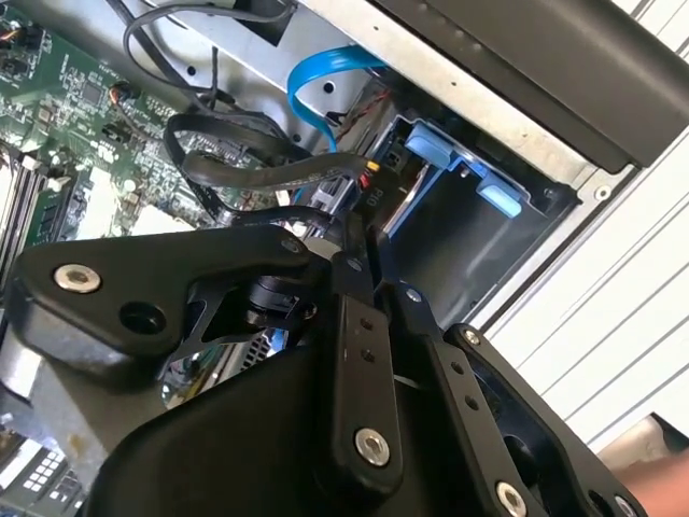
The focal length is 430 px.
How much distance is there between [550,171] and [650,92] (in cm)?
3.5

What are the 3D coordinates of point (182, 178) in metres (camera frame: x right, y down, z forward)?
(-0.114, -0.056, 0.303)

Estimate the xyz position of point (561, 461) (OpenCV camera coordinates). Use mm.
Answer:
(45, 42, 87)

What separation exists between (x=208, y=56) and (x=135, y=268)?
245 millimetres

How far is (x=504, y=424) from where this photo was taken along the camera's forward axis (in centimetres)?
10.4

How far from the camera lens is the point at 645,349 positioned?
35.6 centimetres

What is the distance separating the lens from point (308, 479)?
0.065m

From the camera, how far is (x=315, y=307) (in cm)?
11.2

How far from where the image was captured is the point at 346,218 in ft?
0.507

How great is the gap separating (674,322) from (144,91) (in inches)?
17.26

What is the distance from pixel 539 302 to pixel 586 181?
0.758ft

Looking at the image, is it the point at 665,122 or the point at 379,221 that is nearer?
the point at 665,122

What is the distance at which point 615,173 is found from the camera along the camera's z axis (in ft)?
0.448

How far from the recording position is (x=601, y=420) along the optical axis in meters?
0.396

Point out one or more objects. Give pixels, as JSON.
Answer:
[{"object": "blue ribbon cable", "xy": [324, 69]}, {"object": "black wire", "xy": [269, 171]}]

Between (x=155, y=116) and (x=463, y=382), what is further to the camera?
(x=155, y=116)

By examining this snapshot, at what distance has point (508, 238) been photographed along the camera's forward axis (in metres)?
0.180

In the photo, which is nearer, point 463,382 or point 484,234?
point 463,382
